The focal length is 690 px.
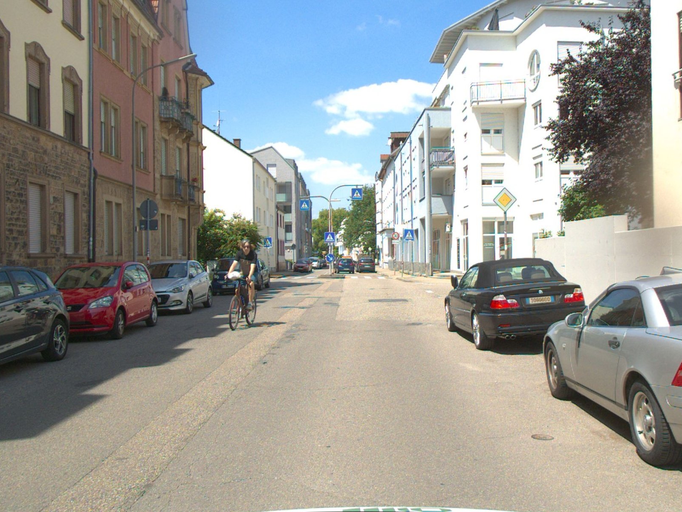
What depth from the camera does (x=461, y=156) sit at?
41.9 meters

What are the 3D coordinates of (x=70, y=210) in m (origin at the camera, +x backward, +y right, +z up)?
(-21.55, -8.35, 1.34)

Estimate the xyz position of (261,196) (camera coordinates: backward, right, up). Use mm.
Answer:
(-64757, -7437, 5303)

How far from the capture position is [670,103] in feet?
49.0

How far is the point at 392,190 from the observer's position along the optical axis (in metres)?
72.0

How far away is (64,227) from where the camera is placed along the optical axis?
2060cm

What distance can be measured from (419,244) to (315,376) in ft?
137

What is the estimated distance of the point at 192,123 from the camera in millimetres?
35035

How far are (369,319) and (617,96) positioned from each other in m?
8.60

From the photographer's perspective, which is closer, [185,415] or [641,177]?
[185,415]

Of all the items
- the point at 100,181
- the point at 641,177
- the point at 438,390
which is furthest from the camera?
the point at 100,181

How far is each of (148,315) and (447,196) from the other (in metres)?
32.6

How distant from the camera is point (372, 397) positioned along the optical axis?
24.4 feet

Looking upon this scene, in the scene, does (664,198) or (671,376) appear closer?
(671,376)

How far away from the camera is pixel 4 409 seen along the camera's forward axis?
23.8ft

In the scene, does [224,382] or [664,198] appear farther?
[664,198]

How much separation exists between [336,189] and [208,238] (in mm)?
11424

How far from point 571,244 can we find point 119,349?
410 inches

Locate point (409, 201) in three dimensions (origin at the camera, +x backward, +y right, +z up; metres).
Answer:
(-57.60, 5.77, 4.36)

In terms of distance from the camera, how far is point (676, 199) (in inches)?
584

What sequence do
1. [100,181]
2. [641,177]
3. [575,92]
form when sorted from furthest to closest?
[100,181]
[575,92]
[641,177]

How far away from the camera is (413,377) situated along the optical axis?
855 cm

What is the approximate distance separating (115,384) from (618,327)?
5.77 metres
